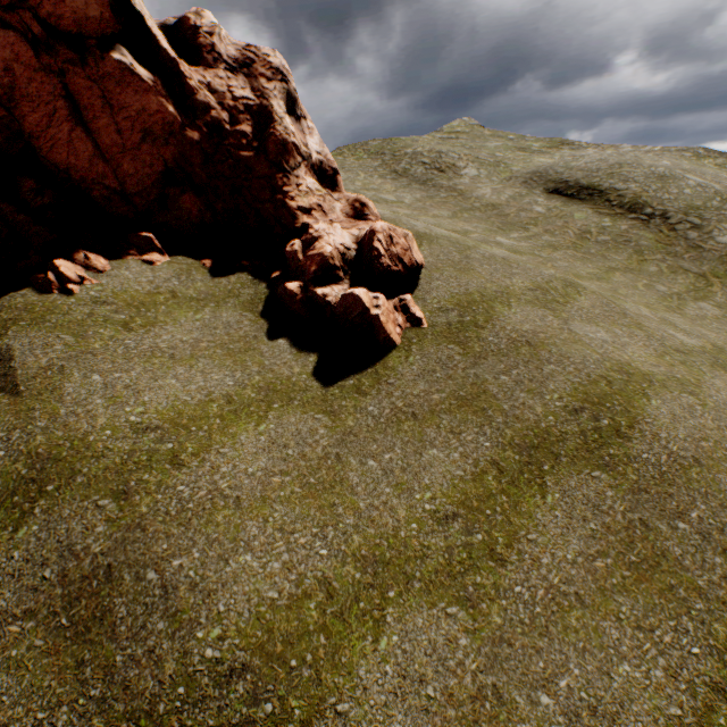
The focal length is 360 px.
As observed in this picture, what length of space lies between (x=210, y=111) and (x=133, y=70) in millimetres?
1650

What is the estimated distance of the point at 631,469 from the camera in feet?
18.0

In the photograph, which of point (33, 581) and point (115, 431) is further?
point (115, 431)

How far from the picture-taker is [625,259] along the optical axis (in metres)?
18.8

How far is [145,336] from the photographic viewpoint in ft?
21.8

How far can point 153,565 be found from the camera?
4.14 m

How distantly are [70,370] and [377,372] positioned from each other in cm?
495

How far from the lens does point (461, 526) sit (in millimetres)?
4961

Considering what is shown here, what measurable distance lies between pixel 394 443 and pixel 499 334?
11.2 ft

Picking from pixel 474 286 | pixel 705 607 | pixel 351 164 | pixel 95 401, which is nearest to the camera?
pixel 705 607

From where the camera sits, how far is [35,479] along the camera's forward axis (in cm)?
463

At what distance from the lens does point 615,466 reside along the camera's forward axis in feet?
18.2

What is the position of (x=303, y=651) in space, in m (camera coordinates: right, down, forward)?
(-0.63, 3.06, 3.87)

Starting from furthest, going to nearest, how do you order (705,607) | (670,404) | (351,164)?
1. (351,164)
2. (670,404)
3. (705,607)

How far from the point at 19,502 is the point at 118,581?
1.72 metres

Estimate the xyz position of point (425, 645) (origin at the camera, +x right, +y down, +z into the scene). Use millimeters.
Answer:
(686, 3127, 4027)

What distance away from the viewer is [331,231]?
324 inches

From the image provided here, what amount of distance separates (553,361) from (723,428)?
2.91 meters

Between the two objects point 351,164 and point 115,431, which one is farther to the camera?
point 351,164

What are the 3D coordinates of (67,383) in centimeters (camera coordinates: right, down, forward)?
(-451, 30, 554)

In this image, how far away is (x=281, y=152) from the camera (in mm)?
8891

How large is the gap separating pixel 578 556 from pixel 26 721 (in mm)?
6226
